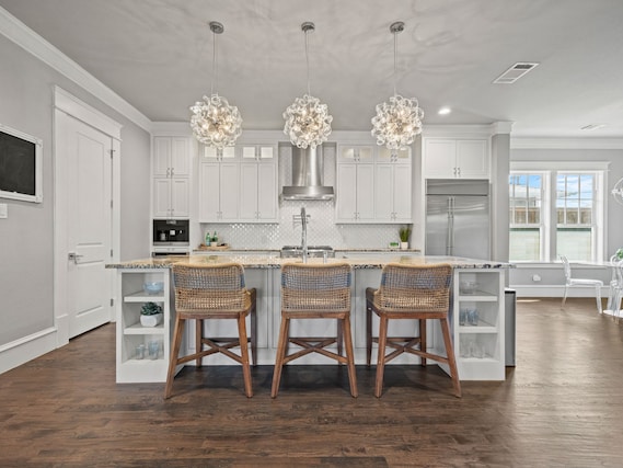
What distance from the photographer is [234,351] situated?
277 cm

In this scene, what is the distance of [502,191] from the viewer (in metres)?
5.16

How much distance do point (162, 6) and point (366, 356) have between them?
311cm

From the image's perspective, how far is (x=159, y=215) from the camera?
5.20 metres

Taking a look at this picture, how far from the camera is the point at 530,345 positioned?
3.45 meters

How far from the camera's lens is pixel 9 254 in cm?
269

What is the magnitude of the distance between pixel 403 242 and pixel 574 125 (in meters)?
3.20

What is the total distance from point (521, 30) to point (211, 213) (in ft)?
14.4

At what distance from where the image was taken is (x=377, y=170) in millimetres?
5450

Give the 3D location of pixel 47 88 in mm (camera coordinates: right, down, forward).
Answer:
(-2455, -1354, 3120)

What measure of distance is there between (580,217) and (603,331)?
319 cm

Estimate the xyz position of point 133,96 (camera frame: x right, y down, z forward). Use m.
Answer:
(-2.22, -1.70, 4.18)

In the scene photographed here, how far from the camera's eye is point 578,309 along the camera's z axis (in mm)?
5155

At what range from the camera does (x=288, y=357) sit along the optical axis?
2277 millimetres

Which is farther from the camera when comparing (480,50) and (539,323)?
(539,323)

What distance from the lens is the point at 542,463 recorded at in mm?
1644

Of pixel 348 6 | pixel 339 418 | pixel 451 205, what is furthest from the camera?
pixel 451 205

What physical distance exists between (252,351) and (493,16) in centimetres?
321

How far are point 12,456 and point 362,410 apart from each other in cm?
184

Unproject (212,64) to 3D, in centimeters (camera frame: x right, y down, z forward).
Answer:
(-97, -167, 332)

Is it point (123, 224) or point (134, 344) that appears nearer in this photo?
point (134, 344)

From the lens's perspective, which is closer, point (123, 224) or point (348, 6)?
point (348, 6)

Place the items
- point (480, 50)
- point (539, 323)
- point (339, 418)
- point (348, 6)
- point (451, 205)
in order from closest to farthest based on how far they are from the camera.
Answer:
1. point (339, 418)
2. point (348, 6)
3. point (480, 50)
4. point (539, 323)
5. point (451, 205)
